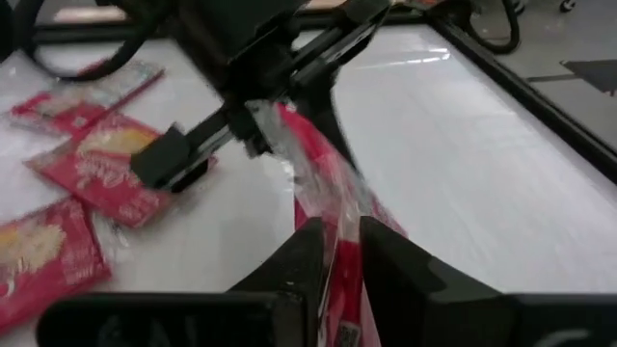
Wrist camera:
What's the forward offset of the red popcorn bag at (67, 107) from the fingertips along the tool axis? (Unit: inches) 10.7 inches or so.
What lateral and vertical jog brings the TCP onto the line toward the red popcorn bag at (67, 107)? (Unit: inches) 11.6 inches to the left and 0.1 inches up, then it's aligned.
